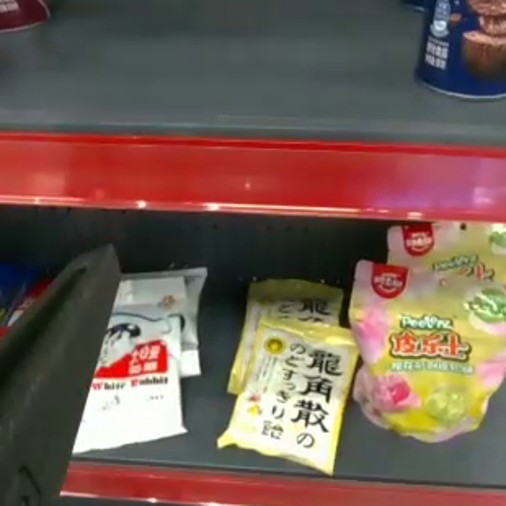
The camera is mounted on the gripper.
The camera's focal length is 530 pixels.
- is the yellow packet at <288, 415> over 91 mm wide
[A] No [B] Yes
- [B] Yes
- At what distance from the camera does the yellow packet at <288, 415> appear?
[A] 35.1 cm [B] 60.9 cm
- [B] 60.9 cm
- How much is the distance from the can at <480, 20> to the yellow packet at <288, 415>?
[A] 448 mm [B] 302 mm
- [A] 448 mm
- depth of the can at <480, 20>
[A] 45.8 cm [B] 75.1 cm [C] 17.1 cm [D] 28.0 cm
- [D] 28.0 cm
